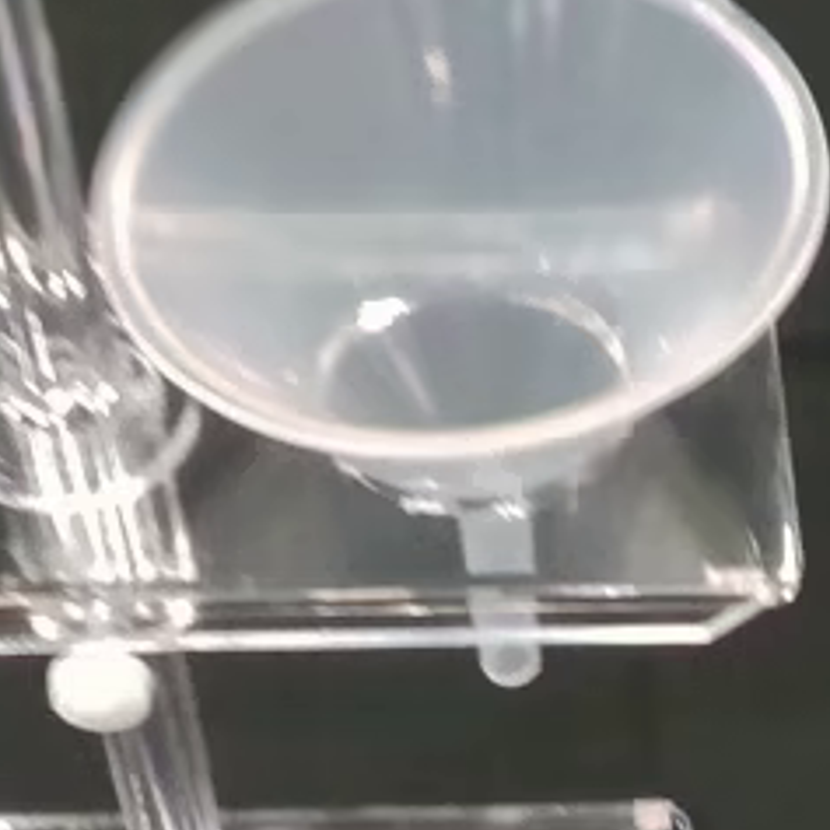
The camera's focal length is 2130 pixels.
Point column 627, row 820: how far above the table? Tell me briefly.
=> Measured up from the table, point column 627, row 820 is at 0.0 centimetres.
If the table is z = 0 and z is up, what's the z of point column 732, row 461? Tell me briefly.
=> Point column 732, row 461 is 18.4 centimetres above the table.
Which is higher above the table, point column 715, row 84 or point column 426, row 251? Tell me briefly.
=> Of point column 715, row 84 and point column 426, row 251, point column 715, row 84 is higher.
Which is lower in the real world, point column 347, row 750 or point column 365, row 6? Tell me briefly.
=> Of point column 347, row 750 and point column 365, row 6, point column 347, row 750 is lower.
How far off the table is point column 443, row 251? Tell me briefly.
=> Relative to the table, the height of point column 443, row 251 is 19.1 centimetres.
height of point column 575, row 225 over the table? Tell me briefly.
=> Point column 575, row 225 is 19.5 centimetres above the table.
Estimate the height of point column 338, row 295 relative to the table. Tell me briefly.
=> Point column 338, row 295 is 19.2 centimetres above the table.
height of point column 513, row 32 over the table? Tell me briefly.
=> Measured up from the table, point column 513, row 32 is at 21.8 centimetres.
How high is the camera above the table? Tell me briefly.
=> The lens's height over the table is 39.3 centimetres.
